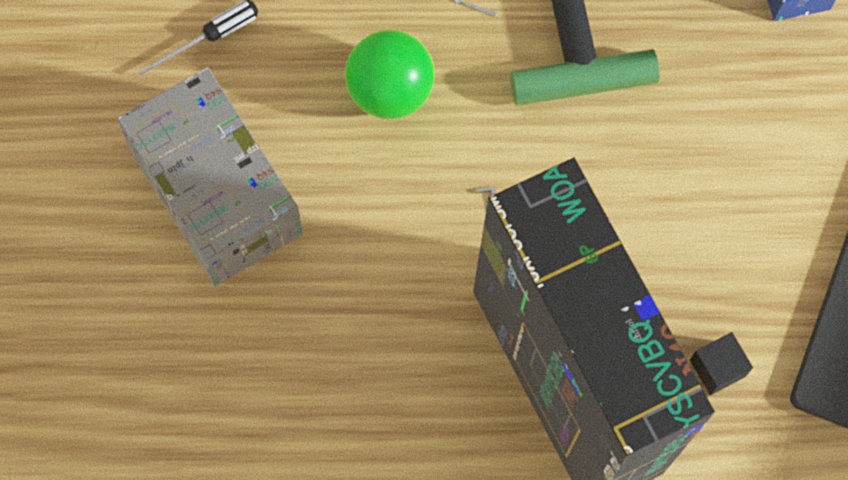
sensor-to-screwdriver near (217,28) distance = 136 centimeters.
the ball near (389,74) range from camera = 130 centimeters.
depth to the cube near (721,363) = 127 centimeters.
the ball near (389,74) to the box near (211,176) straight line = 15 centimeters.
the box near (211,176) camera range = 127 centimeters.
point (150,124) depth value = 128 centimeters.
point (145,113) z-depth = 128 centimeters.
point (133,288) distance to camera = 131 centimeters.
